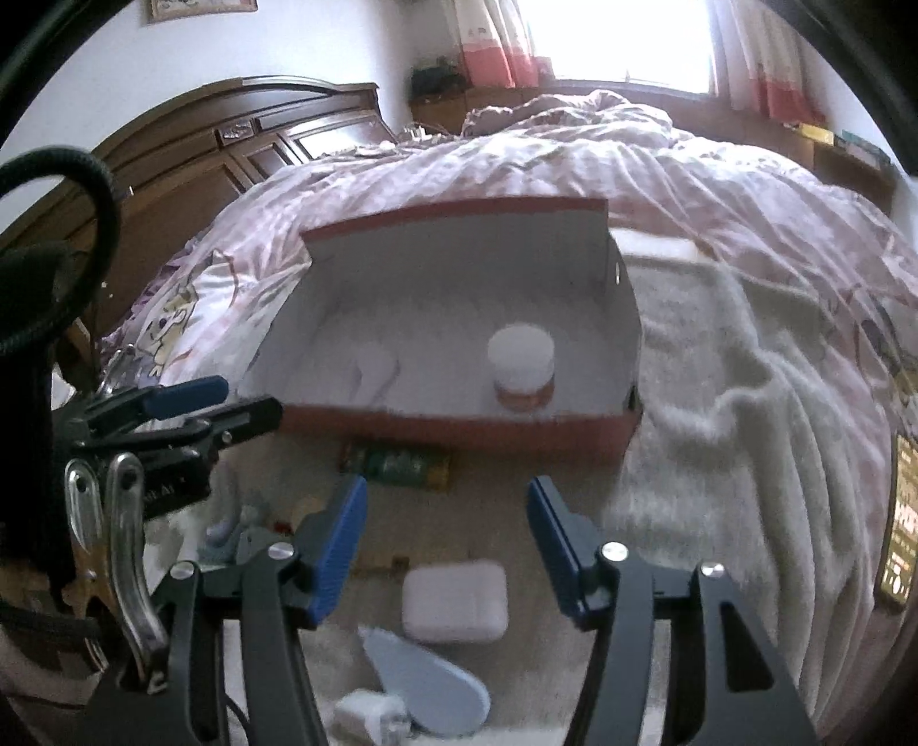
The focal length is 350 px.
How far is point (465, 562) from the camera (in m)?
0.17
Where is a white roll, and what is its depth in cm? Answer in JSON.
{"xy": [373, 373], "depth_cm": 27.5}
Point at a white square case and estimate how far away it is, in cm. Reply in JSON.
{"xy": [455, 600], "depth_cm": 15.1}
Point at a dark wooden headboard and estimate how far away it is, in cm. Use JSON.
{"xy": [230, 144], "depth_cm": 84.0}
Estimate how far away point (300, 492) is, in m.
0.23
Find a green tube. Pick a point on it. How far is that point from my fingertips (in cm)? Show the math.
Where the fingertips would meet: pixel (447, 489), depth ≈ 12.9 cm
Green tube: pixel (402, 465), depth ≈ 21.5 cm
Forward = object depth - fingertip depth = 21.5 - 12.9 = 8.6 cm
Right of the fingertips ≈ -2.7 cm
Down from the fingertips ≈ 0.9 cm
Distance = √(forward² + right² + down²) = √(8.6² + (-2.7)² + 0.9²) = 9.1 cm
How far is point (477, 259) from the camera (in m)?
0.28
